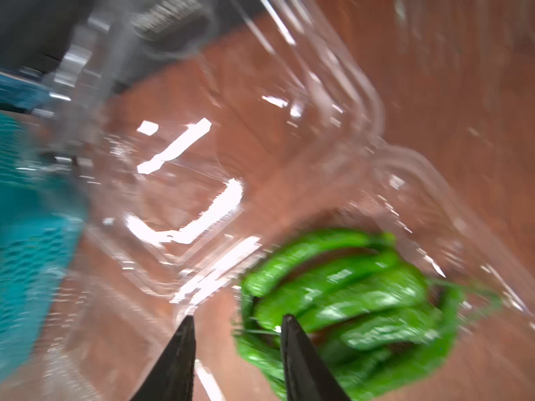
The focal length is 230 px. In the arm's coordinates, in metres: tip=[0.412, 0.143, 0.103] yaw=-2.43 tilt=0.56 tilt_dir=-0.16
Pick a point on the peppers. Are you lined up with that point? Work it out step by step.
Peppers: at (349, 292)
Going straight down, the gripper lands at: (287, 270)
Error right in the picture ≈ 0.042 m
Error up in the picture ≈ -0.007 m
Picture right, in the arm's axes = (cos(yaw), sin(yaw)) = (cos(-2.43), sin(-2.43)) = (-0.757, -0.653)
Picture up, in the arm's axes = (-sin(yaw), cos(yaw)) = (0.653, -0.757)
Move = error right × picture right + error up × picture up = 0.042 × (-0.757, -0.653) + (-0.007) × (0.653, -0.757) = (-0.036, -0.022) m
Goal = tip + move = (0.412, 0.143) + (-0.036, -0.022) = (0.376, 0.121) m
Distance to move = √((-0.036)² + (-0.022)²) = 0.042 m
Lined up (within 0.02 m)? 0.042 ≥ 0.02, so no
